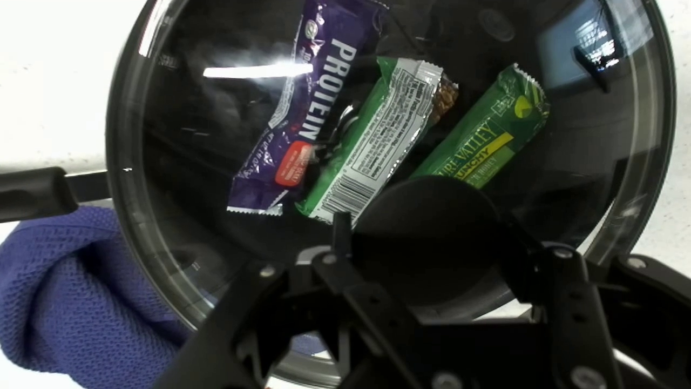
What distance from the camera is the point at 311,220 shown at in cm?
29.2

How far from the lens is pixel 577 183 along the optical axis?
0.259 metres

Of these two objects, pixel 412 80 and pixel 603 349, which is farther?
pixel 412 80

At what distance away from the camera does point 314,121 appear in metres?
0.227

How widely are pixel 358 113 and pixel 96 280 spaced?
21.7 centimetres

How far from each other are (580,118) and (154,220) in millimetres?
263

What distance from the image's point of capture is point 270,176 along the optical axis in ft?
0.812

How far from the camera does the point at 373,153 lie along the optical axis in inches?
9.76

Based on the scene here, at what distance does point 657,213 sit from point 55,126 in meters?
0.455

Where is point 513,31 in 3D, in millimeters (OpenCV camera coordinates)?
(99, -96, 238)

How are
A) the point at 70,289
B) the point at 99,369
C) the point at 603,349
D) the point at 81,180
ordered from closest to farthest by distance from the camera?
1. the point at 603,349
2. the point at 81,180
3. the point at 70,289
4. the point at 99,369

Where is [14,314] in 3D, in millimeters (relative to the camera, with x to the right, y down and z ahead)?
(-225, 84, 266)

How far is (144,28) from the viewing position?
0.172m

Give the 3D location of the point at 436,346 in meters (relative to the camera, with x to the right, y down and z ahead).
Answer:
(0.017, 0.031, 0.078)

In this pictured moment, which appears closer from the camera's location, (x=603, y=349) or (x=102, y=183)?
(x=603, y=349)

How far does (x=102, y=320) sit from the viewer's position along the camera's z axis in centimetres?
28.4

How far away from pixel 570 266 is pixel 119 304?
29.7 centimetres

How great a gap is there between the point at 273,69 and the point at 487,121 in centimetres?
13.5

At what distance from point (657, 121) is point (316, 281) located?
204 millimetres

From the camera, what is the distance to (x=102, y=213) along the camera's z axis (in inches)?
10.45

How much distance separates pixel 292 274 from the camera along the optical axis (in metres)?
0.119

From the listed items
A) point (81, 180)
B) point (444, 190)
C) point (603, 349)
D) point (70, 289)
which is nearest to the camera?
point (603, 349)
